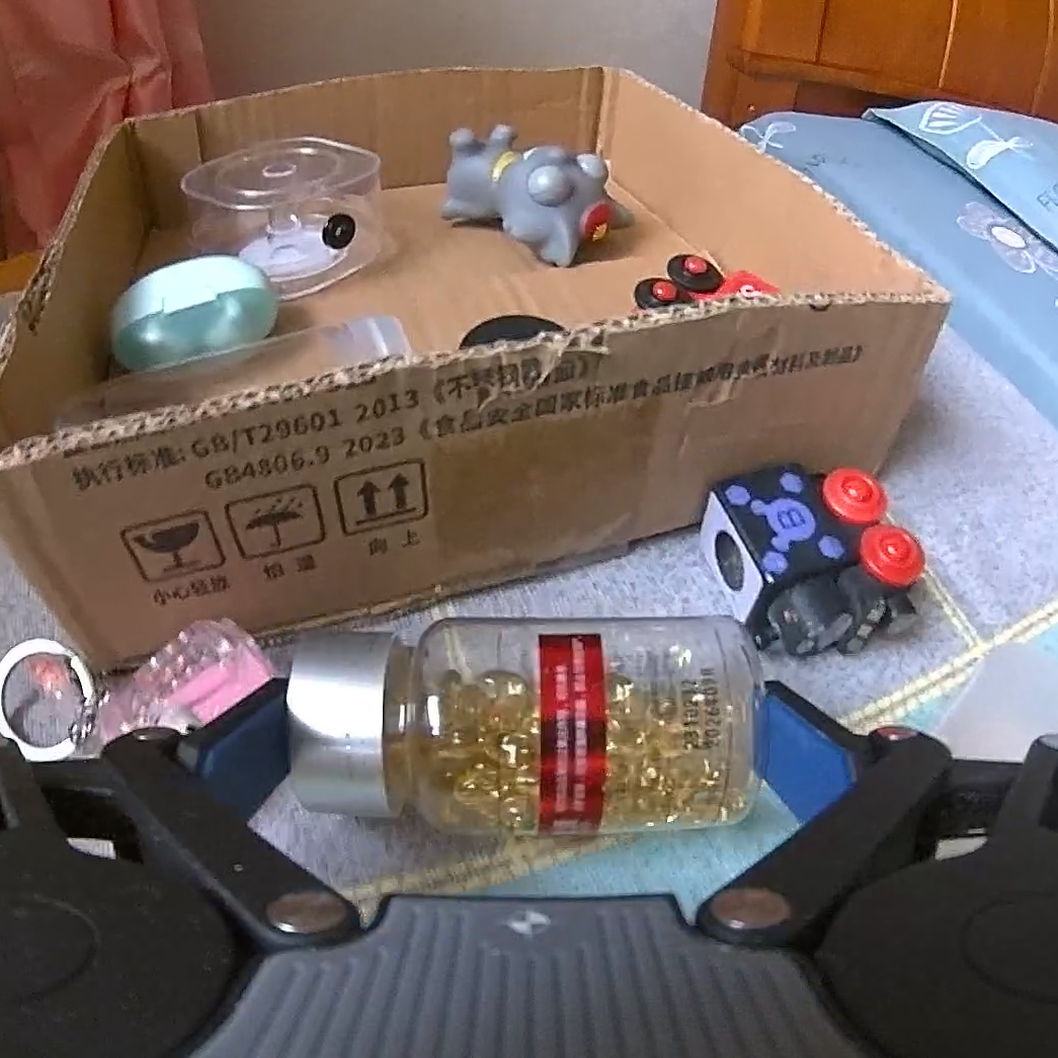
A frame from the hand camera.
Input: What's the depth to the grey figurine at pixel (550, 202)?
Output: Looks like 27.4 cm.
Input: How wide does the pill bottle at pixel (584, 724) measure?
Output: Around 3.9 cm across.
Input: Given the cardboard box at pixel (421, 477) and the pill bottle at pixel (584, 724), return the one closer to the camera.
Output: The pill bottle.
